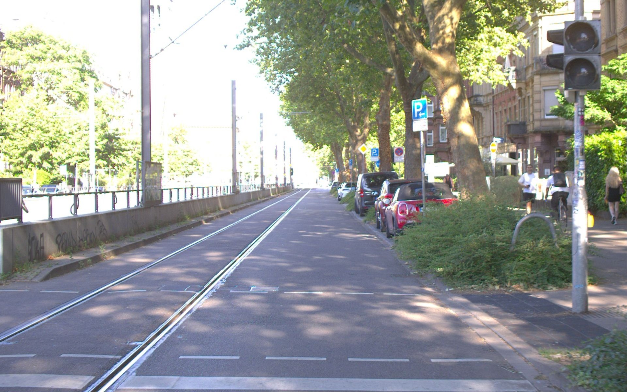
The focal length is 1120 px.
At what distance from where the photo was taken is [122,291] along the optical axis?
46.3 ft

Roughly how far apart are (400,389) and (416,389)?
11cm

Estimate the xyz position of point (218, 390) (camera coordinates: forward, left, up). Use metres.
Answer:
(7.34, 0.61, -1.29)

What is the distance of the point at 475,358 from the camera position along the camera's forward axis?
8.91m

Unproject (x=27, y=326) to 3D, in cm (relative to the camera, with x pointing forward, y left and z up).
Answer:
(1063, 269, -126)

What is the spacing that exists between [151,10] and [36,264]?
15.1 metres

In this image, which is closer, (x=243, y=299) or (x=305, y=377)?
(x=305, y=377)

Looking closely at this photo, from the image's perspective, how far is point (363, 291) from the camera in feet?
48.6

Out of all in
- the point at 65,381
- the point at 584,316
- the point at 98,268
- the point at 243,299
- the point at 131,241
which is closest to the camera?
the point at 65,381

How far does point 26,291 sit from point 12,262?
2.48 meters

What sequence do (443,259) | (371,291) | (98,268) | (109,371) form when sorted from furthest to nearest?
(98,268) → (443,259) → (371,291) → (109,371)

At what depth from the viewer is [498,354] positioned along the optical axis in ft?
30.0

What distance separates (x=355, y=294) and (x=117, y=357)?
5.84 m

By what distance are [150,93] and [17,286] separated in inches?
648

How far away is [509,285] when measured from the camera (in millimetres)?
14809

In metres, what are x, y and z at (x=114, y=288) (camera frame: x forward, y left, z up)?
(14.60, 2.57, -1.25)

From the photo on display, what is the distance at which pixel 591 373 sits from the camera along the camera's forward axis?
7400mm

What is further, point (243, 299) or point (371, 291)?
point (371, 291)

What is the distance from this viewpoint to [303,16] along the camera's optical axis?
148 feet

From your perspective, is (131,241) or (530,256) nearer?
(530,256)

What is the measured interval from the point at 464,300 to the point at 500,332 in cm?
321

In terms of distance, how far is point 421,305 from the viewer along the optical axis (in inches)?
505

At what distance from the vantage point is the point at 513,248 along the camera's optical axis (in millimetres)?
15291
